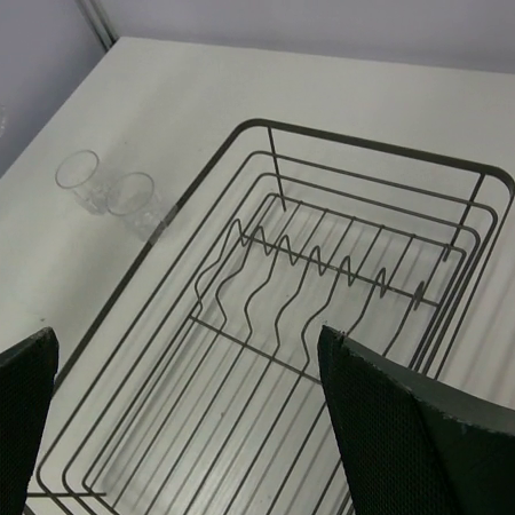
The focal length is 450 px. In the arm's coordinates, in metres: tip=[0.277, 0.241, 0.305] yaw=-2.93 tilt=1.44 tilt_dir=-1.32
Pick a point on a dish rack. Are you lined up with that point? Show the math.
Dish rack: at (195, 441)
Where the gripper would land if lowered vertically: (300, 470)
Error right in the picture ≈ -0.094 m
Error up in the picture ≈ 0.031 m
Picture right, in the arm's axes = (cos(yaw), sin(yaw)) = (cos(-2.93), sin(-2.93)) = (-0.978, -0.210)
Picture up, in the arm's axes = (-sin(yaw), cos(yaw)) = (0.210, -0.978)
Move = error right × picture right + error up × picture up = -0.094 × (-0.978, -0.210) + 0.031 × (0.210, -0.978) = (0.098, -0.011) m
Goal = tip + move = (0.277, 0.241) + (0.098, -0.011) = (0.375, 0.230) m
Length of the move = √(0.098² + (-0.011)²) = 0.099 m
Lined up (within 0.02 m)? 0.099 ≥ 0.02, so no
